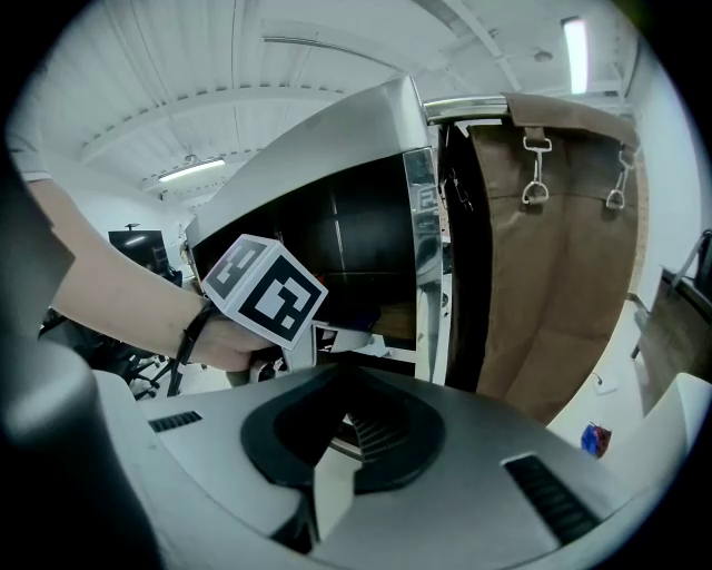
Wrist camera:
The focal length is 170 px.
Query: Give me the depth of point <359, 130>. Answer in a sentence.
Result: Its depth is about 4.9 in.
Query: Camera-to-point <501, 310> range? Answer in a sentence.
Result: Point <501, 310> sits about 6.0 in away.
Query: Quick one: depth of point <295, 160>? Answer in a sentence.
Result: It's about 6.4 in away.
